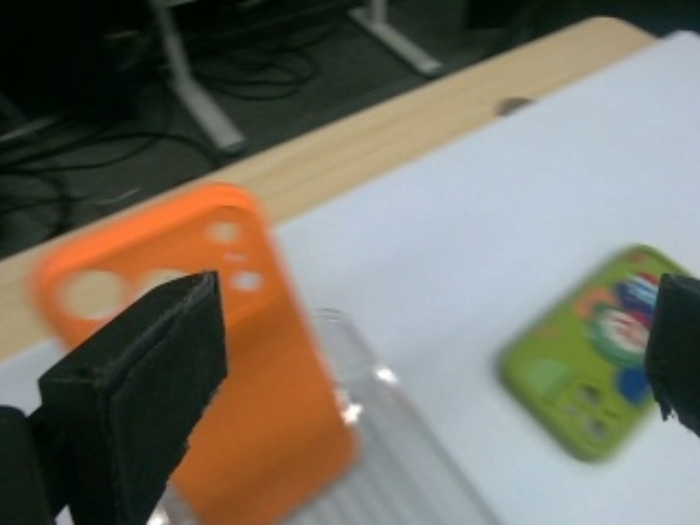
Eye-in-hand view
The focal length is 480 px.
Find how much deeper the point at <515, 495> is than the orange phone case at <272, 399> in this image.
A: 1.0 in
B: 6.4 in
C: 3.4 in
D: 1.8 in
D: 1.8 in
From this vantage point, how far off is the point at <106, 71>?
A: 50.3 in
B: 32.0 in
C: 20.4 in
A: 50.3 in
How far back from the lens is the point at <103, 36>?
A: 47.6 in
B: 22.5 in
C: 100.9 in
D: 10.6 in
A: 47.6 in
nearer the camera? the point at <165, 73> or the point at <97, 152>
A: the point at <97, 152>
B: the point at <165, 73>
A: the point at <97, 152>
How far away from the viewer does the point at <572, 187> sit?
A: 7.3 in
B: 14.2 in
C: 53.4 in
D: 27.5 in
B: 14.2 in
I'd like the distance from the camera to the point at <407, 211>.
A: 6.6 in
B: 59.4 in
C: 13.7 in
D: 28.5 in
C: 13.7 in
